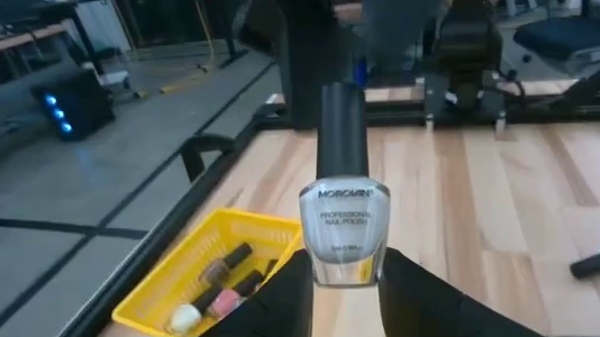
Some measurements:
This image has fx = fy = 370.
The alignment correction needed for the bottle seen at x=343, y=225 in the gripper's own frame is 0.2 cm left and 1.6 cm up.
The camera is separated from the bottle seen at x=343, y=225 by 9.8 cm.
